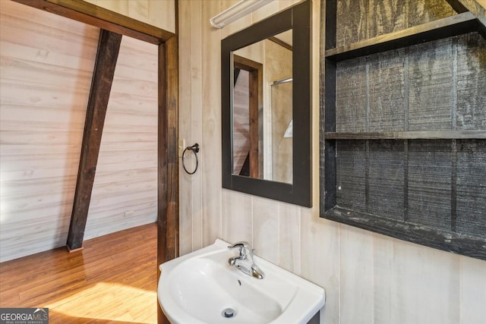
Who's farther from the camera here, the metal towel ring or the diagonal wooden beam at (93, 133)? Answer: Checking the metal towel ring against the diagonal wooden beam at (93, 133), the farther from the camera turns out to be the diagonal wooden beam.
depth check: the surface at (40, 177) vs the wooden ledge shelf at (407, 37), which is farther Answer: Between the surface at (40, 177) and the wooden ledge shelf at (407, 37), the one lying at greater depth is the surface at (40, 177).
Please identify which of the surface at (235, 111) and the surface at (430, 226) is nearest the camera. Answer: In the depth comparison of the surface at (235, 111) and the surface at (430, 226), the closer one is the surface at (430, 226).
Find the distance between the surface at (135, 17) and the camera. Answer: The surface at (135, 17) lies at roughly 1.64 m from the camera.
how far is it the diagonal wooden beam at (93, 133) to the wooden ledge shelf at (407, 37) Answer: A string stretched from the diagonal wooden beam at (93, 133) to the wooden ledge shelf at (407, 37) would measure 2.61 m.
